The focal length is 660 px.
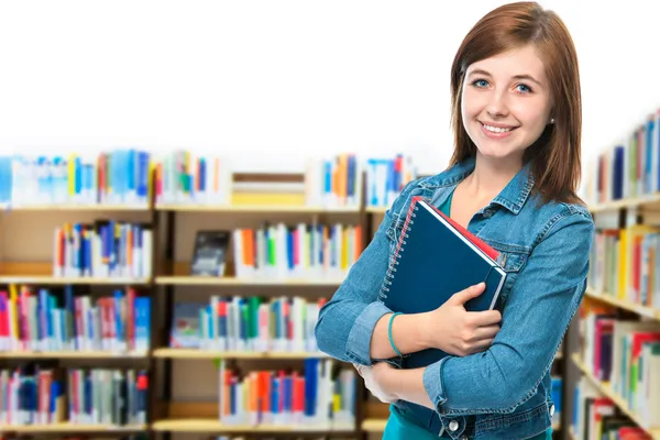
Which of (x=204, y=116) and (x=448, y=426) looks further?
(x=204, y=116)

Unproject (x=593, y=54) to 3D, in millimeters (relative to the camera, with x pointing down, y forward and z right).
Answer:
(-947, 3762, 1507)

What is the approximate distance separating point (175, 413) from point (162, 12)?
93.2 inches

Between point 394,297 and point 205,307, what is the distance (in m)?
2.79

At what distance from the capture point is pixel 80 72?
3.96 meters

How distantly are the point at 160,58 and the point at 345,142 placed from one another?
48.1 inches

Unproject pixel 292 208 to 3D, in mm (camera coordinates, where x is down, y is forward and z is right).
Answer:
(-62, 3506, -202)

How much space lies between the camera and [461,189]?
1062mm

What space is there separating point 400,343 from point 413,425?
14 centimetres

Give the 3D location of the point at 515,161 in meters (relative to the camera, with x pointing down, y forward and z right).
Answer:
(-0.09, 1.01, 0.29)

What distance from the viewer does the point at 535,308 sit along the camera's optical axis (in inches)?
34.1

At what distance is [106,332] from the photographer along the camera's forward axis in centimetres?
354

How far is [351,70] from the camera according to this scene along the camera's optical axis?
3.94m

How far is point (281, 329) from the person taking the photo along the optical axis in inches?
140

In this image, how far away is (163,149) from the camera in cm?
395

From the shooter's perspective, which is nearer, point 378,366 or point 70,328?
point 378,366

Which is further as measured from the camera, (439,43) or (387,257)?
(439,43)

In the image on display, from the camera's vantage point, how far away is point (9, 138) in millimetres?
3924

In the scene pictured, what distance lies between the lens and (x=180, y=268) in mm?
3906

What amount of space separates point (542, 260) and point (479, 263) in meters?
0.09

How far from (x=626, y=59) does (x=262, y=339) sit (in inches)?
101
